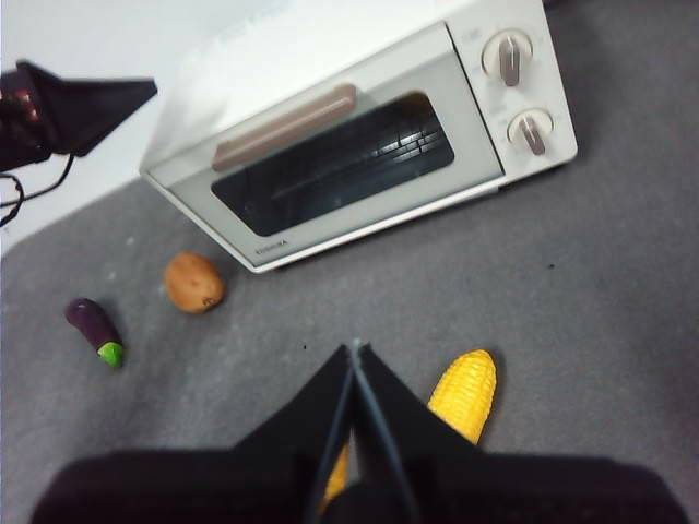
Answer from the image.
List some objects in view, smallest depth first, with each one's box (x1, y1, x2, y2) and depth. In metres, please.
1. yellow corn: [428, 349, 496, 444], 0.351 m
2. white toaster oven: [141, 0, 577, 273], 0.387 m
3. brown potato: [164, 252, 225, 313], 0.585 m
4. purple eggplant: [64, 298, 123, 368], 0.672 m

